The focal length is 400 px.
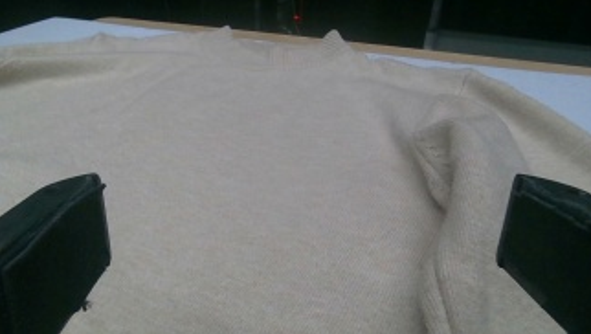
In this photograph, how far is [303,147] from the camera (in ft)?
0.880

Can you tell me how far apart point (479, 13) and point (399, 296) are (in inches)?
64.70

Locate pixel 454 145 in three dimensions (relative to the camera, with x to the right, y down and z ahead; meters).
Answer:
(0.078, -0.010, 0.204)

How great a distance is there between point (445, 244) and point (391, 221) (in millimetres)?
54

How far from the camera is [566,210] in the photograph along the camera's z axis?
7.6 cm

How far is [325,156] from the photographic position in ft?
0.850

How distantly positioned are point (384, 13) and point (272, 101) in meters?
1.433

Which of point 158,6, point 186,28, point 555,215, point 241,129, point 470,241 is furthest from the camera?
point 158,6

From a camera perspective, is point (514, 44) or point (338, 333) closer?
point (338, 333)

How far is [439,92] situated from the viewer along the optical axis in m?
0.329

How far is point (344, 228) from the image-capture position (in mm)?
201

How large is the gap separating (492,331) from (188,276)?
120 mm

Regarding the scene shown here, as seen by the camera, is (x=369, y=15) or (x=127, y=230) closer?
(x=127, y=230)

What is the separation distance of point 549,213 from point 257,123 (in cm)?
23.5

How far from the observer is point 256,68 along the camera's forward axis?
392mm

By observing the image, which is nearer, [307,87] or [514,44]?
[307,87]

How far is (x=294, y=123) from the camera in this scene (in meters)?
0.297

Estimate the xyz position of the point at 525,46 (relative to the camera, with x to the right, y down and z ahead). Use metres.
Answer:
(0.855, -0.448, 1.546)

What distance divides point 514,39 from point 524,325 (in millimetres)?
1674

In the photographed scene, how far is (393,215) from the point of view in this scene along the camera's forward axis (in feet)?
0.689

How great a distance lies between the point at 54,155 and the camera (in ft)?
0.844

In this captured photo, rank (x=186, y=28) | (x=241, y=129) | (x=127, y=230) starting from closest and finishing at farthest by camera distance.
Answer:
1. (x=127, y=230)
2. (x=241, y=129)
3. (x=186, y=28)

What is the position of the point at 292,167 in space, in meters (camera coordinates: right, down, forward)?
(-0.002, 0.001, 0.248)
